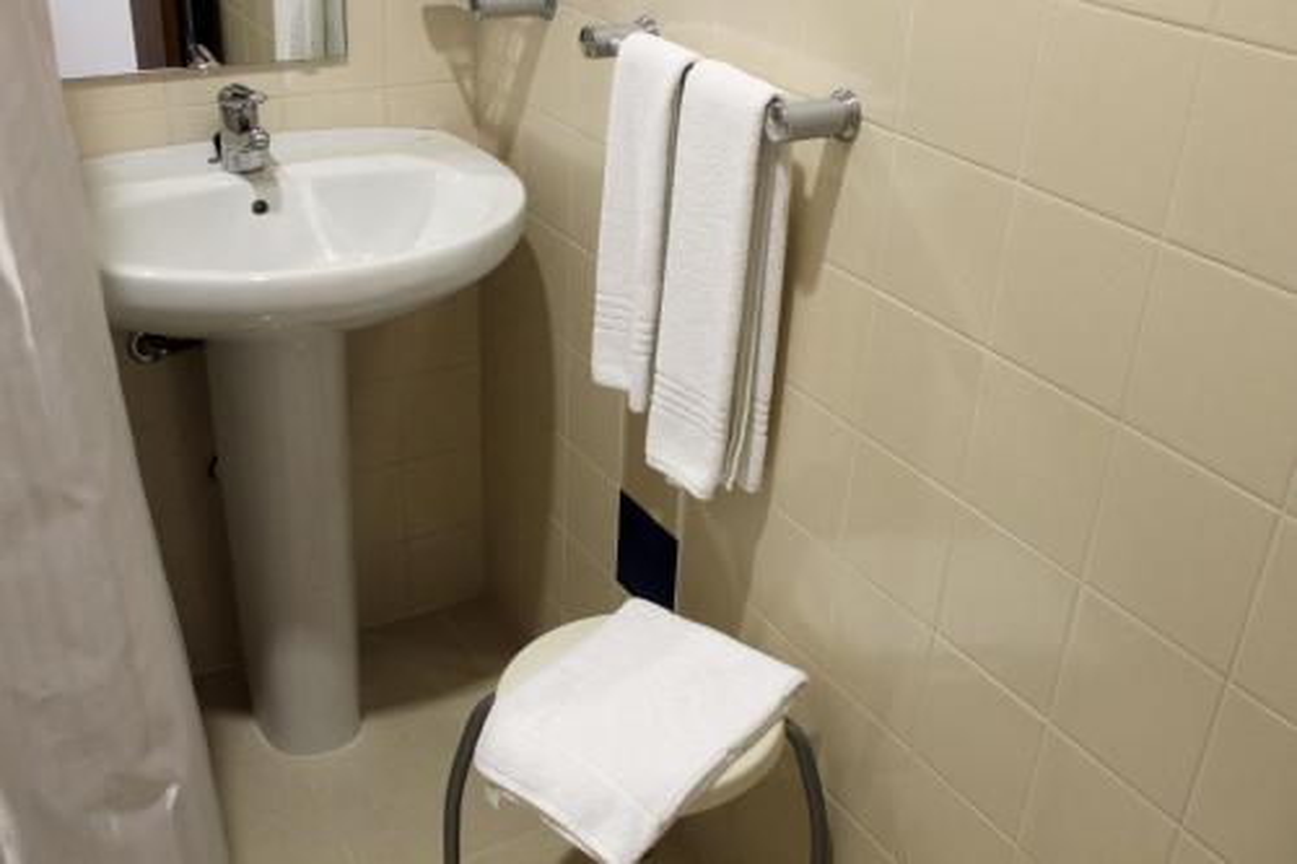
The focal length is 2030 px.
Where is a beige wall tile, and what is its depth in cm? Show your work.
Position in the image: (1178, 548)
Edges: (1121, 437), (1233, 652)
Apparent size = √((1233 − 1121)² + (652 − 437)²) = 242 px
Real size ≈ 21.1 cm
Distance = focal length × real size / apparent size = 2030 × 21.1 / 242 = 177.0 cm
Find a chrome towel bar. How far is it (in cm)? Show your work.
Position in the image: (779, 112)
Edges: (582, 29), (859, 133)
Apparent size = √((859 − 582)² + (133 − 29)²) = 296 px
Real size ≈ 28.6 cm
Distance = focal length × real size / apparent size = 2030 × 28.6 / 296 = 196.1 cm
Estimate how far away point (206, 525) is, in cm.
274.6
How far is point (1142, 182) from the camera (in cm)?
172.8
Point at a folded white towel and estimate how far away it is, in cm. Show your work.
Position in the image: (719, 286)
Edges: (709, 494), (730, 68)
Apparent size = √((730 − 709)² + (494 − 68)²) = 427 px
Real size ≈ 43.6 cm
Distance = focal length × real size / apparent size = 2030 × 43.6 / 427 = 207.3 cm
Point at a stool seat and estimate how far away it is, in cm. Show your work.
Position in the image: (722, 784)
Edges: (530, 644), (761, 777)
Apparent size = √((761 − 530)² + (777 − 644)²) = 267 px
Real size ≈ 27.5 cm
Distance = focal length × real size / apparent size = 2030 × 27.5 / 267 = 209.1 cm
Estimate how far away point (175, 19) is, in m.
2.39
